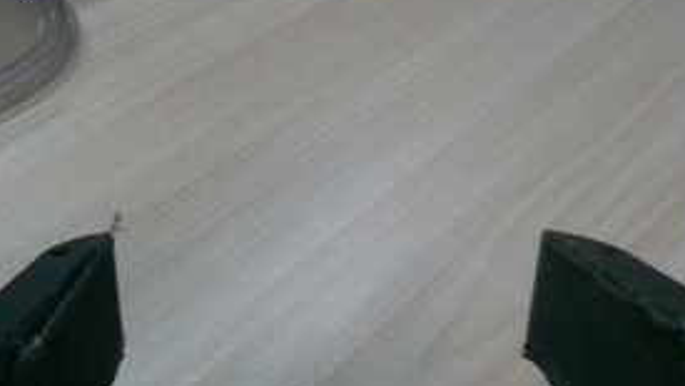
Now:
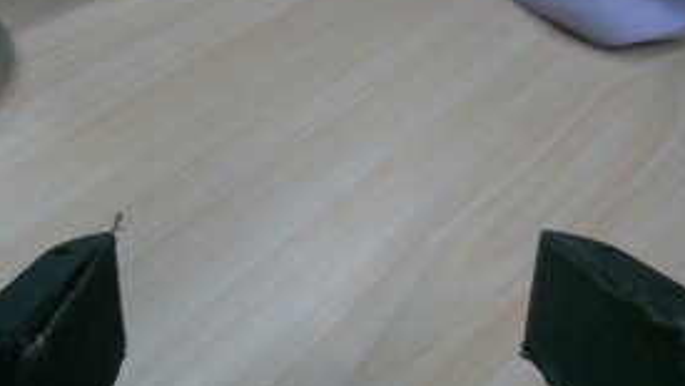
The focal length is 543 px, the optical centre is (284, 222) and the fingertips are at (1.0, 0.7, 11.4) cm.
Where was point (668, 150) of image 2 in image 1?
out of view
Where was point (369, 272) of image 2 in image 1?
[440, 252]
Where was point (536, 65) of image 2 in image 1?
[605, 49]
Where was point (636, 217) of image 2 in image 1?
out of view
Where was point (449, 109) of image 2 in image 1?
[516, 92]
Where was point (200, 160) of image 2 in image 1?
[266, 137]
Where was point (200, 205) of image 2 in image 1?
[268, 181]
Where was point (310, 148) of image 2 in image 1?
[375, 127]
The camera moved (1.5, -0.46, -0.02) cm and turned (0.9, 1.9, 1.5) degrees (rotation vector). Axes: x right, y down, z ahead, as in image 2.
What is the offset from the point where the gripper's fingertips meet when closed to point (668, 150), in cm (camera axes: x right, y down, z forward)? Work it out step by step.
In image 1: out of view, so can't triangulate
Depth by eye ≈ 19.1 cm
Right of the camera ≈ 13.7 cm
Down from the camera ≈ -2.5 cm
Offset = (right, down, depth) − fingertips = (13.7, -2.5, 19.1) − (1.0, 0.7, 11.4) = (12.7, -3.2, 7.7) cm
Is that point where the fingertips would close? no
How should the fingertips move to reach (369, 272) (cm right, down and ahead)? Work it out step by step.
In image 1: (440, 252)
Lens distortion: small
Without the rotation = (440, 252) rotated by (-0.9, -1.9, -1.5) degrees = (422, 256)
Parallax in x = 422 − 369 = 53 px
Pixels from centre = 422 − 284 = 138 px
Depth = (focal length × move right − pixels from centre × move ahead) ÷ parallax = (543 × 1.5 − 138 × (-0.02)) ÷ 53 = (814.5 − (-2.76)) ÷ 53 = 817.26 ÷ 53 = 15.4 cm
Right of the camera = (x − centre x) × depth ÷ focal length = (369 − 284) × 15.4 ÷ 543 = 2.4 cm
Down from the camera = (y − centre y) × depth ÷ focal length = (272 − 222) × 15.4 ÷ 543 = 1.4 cm
Offset = (right, down, depth) − fingertips = (2.4, 1.4, 15.4) − (1.0, 0.7, 11.4) = (1.4, 0.7, 4.0) cm
Is that point where the fingertips would close? no
